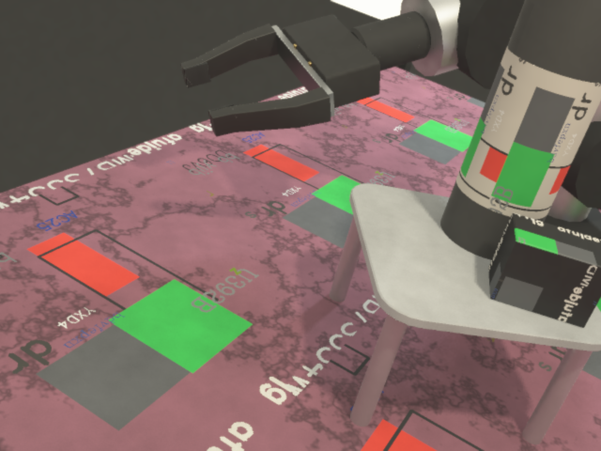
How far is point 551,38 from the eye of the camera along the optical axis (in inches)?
18.05

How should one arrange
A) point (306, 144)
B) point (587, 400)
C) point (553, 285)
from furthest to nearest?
point (306, 144), point (587, 400), point (553, 285)

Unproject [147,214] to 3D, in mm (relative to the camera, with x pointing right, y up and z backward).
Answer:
(-150, 11, -693)

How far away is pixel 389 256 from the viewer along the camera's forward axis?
0.51 meters

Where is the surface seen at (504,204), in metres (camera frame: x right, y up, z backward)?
(0.152, 0.016, -0.514)

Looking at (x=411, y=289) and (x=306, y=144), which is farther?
(x=306, y=144)

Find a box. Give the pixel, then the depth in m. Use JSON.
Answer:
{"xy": [549, 271], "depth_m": 0.468}

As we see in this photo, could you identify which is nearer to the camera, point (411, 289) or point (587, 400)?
point (411, 289)

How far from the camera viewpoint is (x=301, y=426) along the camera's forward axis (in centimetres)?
49.9

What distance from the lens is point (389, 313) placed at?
17.95 inches

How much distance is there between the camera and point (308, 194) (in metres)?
0.81

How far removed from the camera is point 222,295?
608 millimetres

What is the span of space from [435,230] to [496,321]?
113 millimetres

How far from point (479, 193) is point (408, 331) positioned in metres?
0.16

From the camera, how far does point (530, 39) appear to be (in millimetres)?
470

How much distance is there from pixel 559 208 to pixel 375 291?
0.44m

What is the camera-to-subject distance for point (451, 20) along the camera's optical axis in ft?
2.08

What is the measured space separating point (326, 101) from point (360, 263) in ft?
0.62
